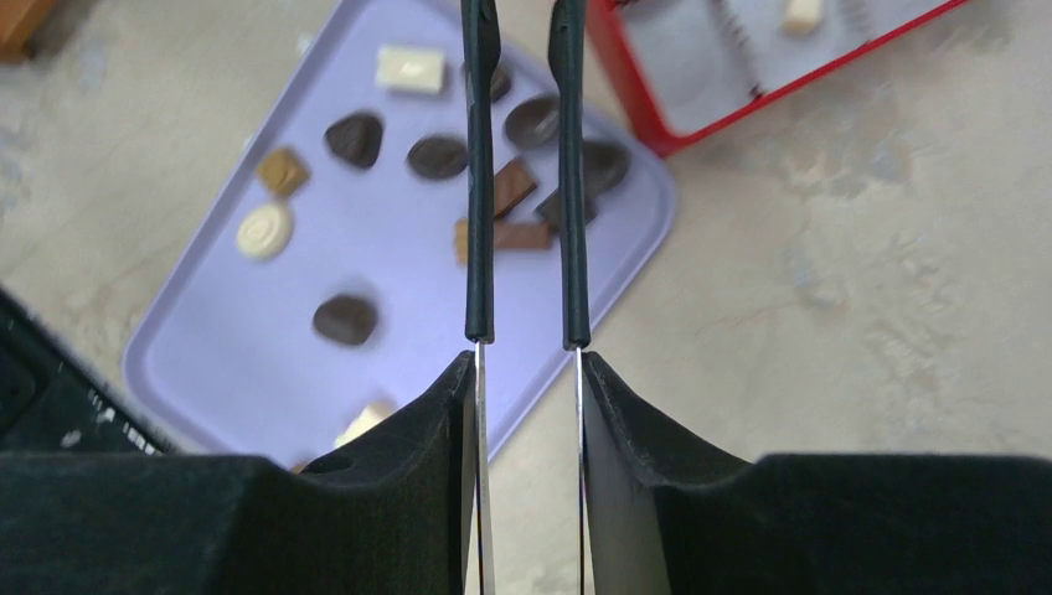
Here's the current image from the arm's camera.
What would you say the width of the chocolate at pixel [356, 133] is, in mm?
29 mm, roughly.
